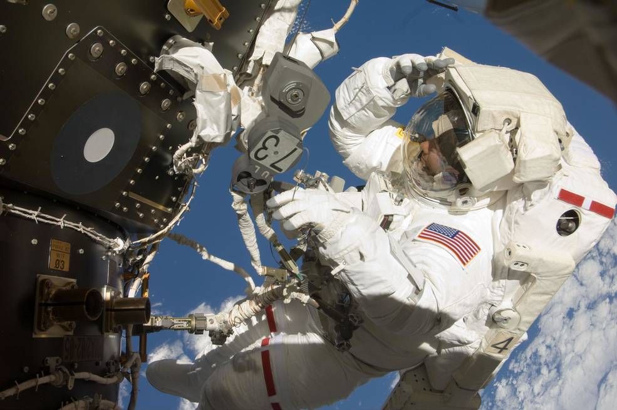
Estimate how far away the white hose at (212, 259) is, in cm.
243.0
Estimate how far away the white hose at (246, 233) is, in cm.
223.8
